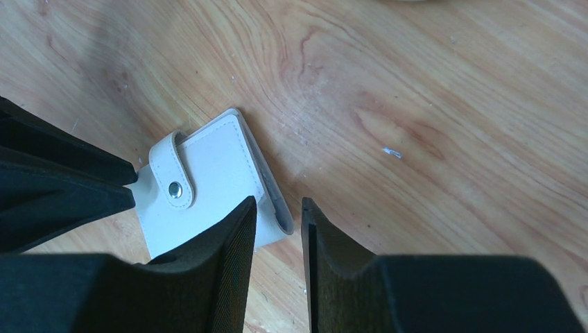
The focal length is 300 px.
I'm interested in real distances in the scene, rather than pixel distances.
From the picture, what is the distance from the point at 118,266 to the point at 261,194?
0.123 metres

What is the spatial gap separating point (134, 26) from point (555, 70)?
22.3 centimetres

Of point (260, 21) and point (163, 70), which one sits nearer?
point (260, 21)

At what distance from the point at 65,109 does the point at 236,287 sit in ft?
0.739

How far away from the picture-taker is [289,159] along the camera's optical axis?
0.167m

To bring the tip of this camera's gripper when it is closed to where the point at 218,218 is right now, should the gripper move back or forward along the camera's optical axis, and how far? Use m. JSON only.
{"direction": "forward", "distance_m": 0.023}

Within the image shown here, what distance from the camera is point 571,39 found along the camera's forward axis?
0.112m

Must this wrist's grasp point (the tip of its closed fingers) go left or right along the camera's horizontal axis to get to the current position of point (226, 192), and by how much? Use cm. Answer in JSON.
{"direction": "left", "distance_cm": 3.0}

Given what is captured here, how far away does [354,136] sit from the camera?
151 mm

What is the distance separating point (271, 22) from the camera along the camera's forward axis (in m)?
0.155

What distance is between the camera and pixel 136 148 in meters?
0.210

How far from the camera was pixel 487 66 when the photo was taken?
0.124 m

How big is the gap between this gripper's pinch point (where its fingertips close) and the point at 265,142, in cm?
4.0

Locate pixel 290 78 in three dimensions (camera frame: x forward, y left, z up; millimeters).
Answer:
(157, 0, 46)

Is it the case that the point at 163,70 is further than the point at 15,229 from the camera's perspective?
Yes

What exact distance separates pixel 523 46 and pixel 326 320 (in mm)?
130

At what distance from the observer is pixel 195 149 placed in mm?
171

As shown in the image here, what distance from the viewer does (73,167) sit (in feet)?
0.587

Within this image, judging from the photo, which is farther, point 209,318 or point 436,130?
point 436,130

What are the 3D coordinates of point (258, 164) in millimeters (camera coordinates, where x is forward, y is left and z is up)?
(165, 18, 0)

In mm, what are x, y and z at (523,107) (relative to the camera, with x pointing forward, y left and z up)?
(122, -96, 24)

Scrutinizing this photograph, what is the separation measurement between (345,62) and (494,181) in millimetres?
87

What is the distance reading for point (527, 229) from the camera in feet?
0.427

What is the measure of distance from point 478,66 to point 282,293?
0.529 feet

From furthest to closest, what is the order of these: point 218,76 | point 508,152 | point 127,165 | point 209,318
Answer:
point 127,165 → point 218,76 → point 508,152 → point 209,318

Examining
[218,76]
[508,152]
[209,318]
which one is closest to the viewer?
[209,318]

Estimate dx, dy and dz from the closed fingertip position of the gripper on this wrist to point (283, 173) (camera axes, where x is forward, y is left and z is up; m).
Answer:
(0.021, -0.001, 0.014)
